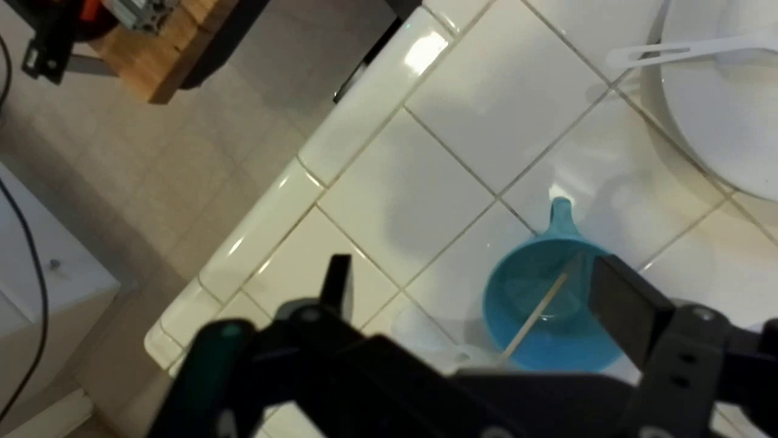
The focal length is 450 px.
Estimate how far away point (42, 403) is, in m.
1.654
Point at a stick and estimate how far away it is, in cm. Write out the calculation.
Position in the image: (535, 317)
Edges: (500, 362), (566, 274)
Apparent span = √((566 - 500)² + (362 - 274)²) = 110 px
True span ≈ 8.2 cm
Distance from the camera = focal length × true span / apparent span = 450 × 8.2 / 110 = 33.5 cm
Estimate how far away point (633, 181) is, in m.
0.324
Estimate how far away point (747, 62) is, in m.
0.286
